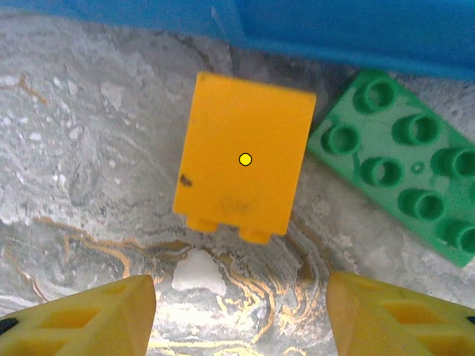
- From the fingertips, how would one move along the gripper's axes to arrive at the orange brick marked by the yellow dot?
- right by 0.0 in, up by 1.7 in, forward by 0.1 in
